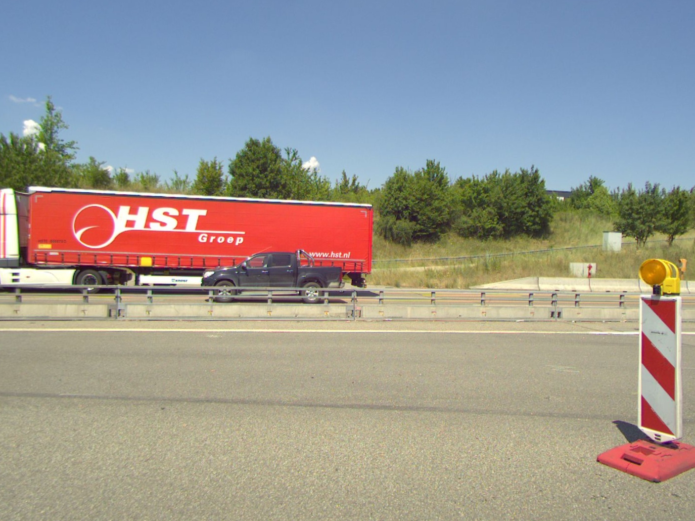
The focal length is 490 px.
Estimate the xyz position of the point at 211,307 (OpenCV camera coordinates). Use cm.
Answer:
(-347, 114, 1235)

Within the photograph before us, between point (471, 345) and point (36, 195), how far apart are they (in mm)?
17788

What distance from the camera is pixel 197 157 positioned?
44235 millimetres

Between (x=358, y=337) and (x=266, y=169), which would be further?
(x=266, y=169)

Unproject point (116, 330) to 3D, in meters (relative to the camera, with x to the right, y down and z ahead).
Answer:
(-4.33, 1.27, 9.07)

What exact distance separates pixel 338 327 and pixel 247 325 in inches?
76.7

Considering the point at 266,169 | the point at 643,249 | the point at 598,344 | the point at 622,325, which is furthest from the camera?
the point at 266,169

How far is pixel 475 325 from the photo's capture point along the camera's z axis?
11169 millimetres

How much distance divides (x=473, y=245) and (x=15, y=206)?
4009 cm

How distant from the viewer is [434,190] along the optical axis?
5034cm

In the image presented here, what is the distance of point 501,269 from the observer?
33601 millimetres

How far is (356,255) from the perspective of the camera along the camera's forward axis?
21.1m

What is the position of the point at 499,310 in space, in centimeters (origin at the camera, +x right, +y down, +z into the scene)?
(434, 135, 1395)

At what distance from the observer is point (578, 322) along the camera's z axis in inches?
493

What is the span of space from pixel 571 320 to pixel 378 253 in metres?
9.69

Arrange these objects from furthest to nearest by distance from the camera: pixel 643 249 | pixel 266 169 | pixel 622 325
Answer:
pixel 266 169 > pixel 643 249 > pixel 622 325

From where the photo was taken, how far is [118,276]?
1198 centimetres

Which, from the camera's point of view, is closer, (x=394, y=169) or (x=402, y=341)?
(x=402, y=341)

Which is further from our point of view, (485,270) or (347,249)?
(485,270)

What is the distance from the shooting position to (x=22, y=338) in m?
7.93

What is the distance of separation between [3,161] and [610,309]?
35.3 meters

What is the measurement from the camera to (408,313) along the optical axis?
43.5ft

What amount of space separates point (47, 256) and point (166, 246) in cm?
447
